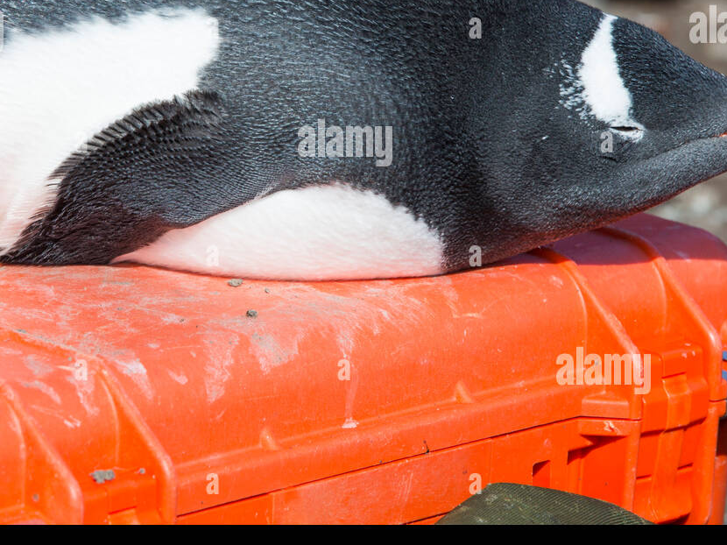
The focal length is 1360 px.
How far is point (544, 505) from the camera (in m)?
1.559
